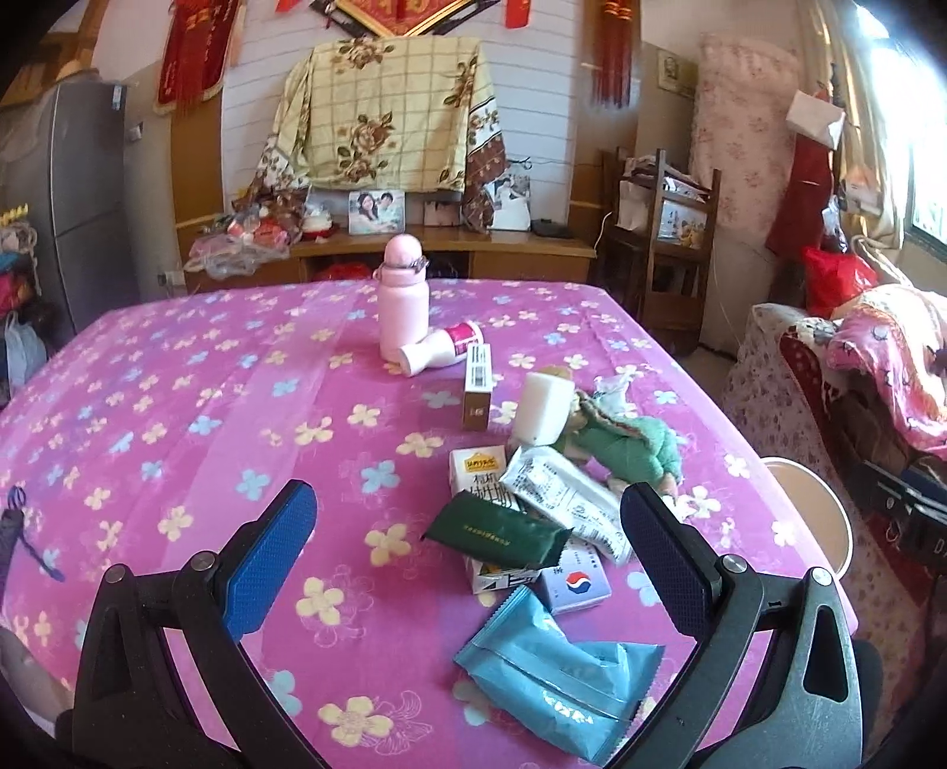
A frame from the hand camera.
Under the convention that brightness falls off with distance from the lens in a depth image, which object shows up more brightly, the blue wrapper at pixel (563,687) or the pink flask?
The blue wrapper
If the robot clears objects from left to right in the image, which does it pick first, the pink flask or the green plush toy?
The pink flask
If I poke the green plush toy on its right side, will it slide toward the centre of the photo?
Yes
